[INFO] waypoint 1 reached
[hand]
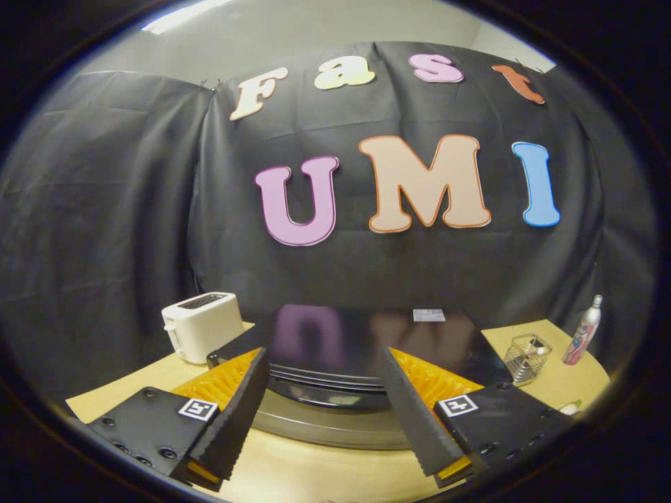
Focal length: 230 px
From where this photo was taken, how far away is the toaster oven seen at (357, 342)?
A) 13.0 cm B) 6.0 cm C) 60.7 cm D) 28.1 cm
D
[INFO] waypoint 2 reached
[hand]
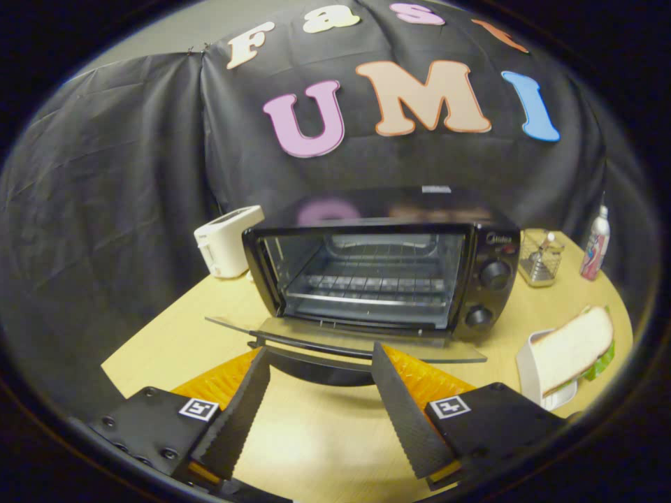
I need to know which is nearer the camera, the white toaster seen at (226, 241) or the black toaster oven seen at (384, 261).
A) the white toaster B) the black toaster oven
B
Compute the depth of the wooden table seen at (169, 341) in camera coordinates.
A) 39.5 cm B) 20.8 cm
A
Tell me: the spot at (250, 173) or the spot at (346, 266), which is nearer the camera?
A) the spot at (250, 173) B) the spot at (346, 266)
B
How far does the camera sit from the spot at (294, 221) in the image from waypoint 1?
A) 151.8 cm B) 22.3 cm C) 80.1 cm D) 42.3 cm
C
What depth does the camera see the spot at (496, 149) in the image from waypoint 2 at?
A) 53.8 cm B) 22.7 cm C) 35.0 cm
A
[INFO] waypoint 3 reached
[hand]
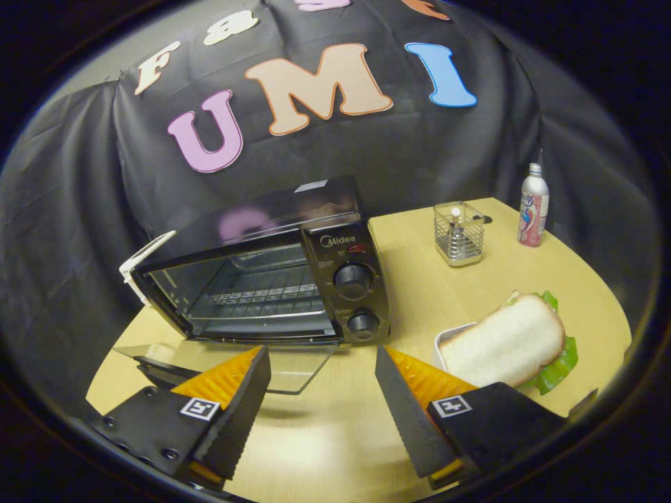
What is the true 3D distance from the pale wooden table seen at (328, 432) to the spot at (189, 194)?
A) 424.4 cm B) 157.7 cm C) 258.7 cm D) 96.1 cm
D
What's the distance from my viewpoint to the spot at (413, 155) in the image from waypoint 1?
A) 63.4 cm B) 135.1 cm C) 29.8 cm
A
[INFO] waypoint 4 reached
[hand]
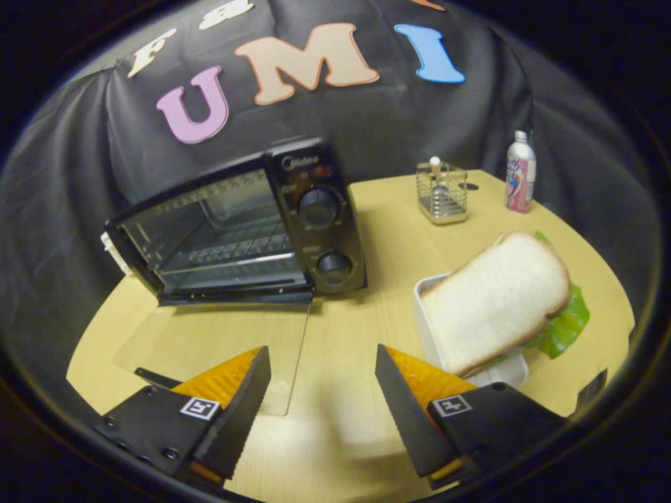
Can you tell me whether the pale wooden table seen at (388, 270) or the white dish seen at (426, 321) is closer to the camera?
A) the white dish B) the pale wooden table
A
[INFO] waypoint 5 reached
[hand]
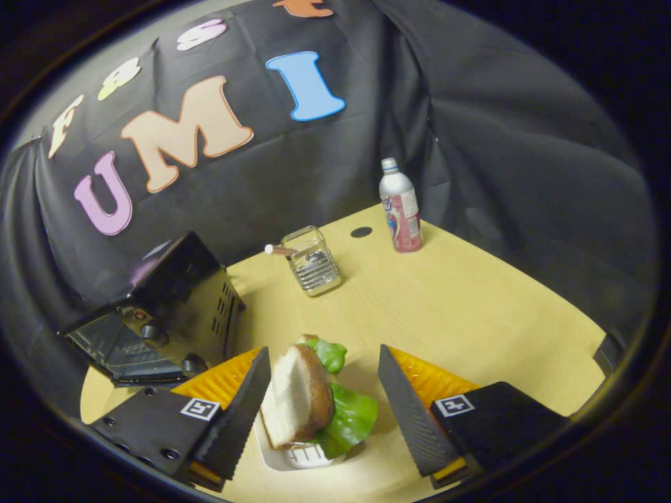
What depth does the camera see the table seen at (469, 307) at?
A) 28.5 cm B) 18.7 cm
A
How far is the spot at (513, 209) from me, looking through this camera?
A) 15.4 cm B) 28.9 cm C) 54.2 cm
C
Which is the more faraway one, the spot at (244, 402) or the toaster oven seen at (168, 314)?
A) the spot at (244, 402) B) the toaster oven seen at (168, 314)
B
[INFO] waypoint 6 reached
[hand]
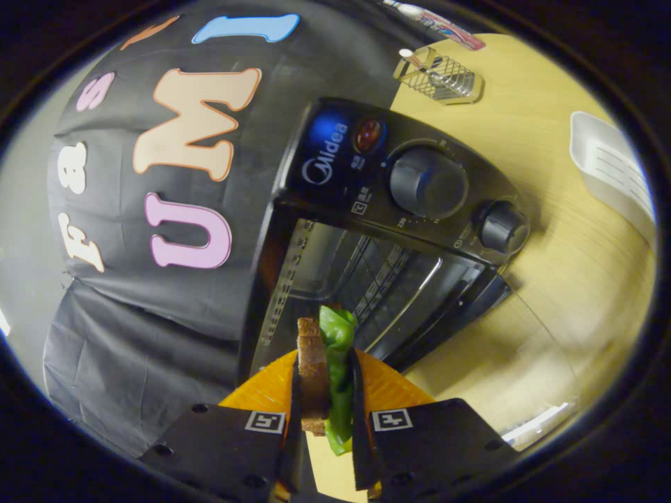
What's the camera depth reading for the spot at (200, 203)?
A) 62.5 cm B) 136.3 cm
A
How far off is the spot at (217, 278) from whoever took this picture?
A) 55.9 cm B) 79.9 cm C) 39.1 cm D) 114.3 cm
B
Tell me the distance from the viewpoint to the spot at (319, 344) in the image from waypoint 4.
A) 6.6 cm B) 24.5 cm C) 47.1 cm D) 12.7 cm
B
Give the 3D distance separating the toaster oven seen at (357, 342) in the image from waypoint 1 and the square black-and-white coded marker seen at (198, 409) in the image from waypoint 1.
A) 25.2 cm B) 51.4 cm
A
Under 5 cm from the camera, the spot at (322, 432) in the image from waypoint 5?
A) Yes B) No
B
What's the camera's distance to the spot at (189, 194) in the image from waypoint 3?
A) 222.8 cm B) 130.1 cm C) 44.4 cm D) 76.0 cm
D
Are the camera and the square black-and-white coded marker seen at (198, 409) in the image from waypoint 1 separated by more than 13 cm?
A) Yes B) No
B
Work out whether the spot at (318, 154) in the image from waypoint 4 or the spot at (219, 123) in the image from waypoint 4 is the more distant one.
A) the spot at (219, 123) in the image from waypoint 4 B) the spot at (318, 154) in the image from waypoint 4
A
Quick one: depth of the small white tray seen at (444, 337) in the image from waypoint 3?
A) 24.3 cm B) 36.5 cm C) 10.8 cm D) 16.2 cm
A
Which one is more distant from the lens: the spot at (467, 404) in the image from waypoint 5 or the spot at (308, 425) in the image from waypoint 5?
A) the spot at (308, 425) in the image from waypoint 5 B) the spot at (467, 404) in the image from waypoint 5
A
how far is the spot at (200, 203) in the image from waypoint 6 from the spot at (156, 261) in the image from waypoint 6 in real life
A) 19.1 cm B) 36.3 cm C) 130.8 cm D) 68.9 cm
B
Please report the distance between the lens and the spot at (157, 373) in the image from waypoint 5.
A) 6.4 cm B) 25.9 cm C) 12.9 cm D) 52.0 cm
B
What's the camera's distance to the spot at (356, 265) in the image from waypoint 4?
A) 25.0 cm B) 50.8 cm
A
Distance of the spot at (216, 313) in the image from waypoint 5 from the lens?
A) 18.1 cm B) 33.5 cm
B
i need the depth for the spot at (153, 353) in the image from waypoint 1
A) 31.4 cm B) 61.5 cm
B
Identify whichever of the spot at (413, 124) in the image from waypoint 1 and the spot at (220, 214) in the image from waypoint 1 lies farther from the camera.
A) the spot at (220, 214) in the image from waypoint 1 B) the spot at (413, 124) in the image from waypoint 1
A
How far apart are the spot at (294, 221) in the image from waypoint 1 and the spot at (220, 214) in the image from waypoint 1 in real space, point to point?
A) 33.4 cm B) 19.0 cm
A
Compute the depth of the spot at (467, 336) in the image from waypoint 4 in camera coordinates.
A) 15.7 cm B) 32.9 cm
A
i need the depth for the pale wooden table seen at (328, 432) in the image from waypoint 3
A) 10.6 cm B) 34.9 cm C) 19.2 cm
C
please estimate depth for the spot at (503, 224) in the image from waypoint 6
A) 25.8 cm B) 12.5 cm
B
